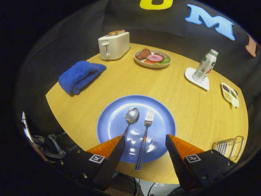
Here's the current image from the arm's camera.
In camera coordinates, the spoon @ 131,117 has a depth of 0.232 m.
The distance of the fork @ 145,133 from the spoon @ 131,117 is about 0.061 m.
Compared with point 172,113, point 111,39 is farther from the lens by 0.088 m.
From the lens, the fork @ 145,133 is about 0.210 m away.
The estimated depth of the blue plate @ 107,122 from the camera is 0.227 m.
